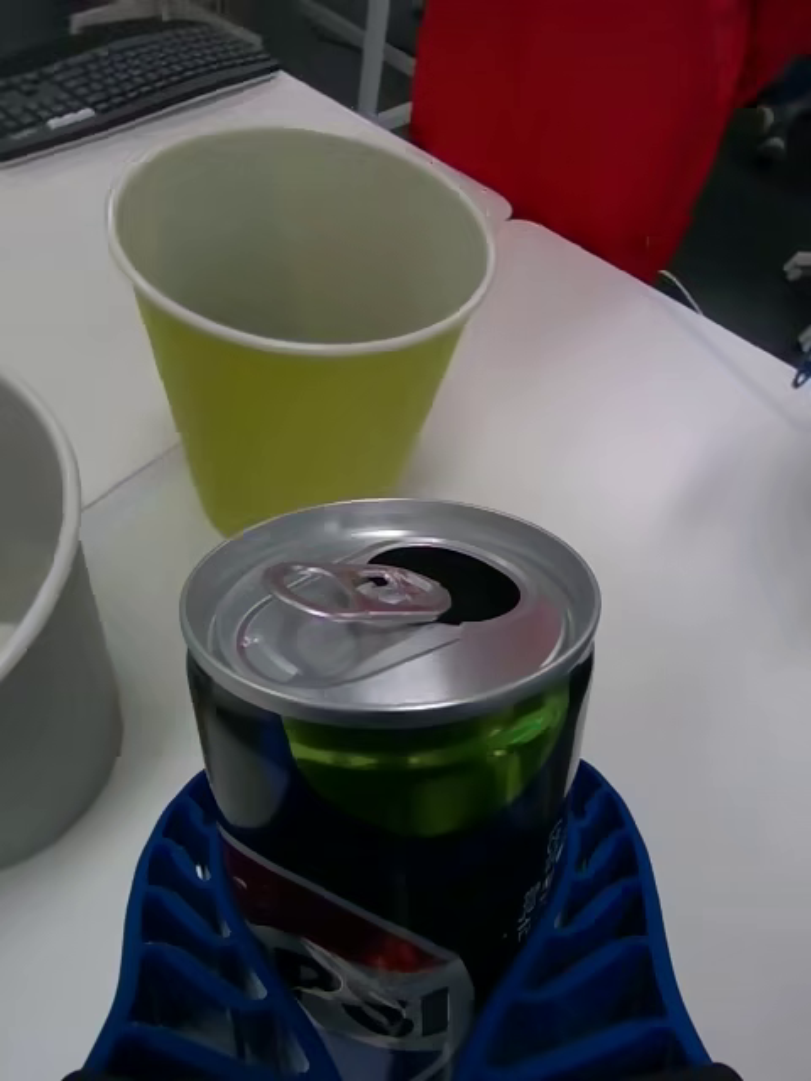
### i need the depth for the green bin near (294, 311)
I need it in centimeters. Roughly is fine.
Roughly 49 cm.

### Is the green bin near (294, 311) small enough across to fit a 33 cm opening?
Yes.

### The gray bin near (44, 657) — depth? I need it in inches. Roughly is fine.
Roughly 9 in.

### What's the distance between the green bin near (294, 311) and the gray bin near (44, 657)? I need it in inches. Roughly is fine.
Roughly 13 in.

